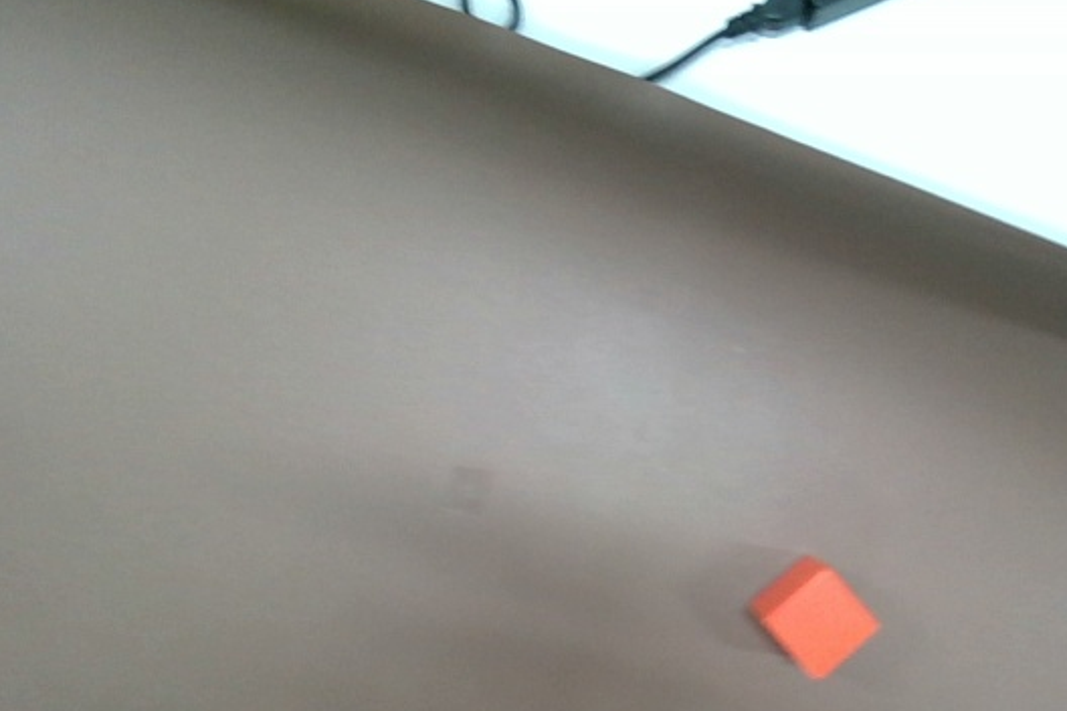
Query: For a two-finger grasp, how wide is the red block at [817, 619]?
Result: About 5.3cm.
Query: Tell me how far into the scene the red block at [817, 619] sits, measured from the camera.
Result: About 46.6cm.
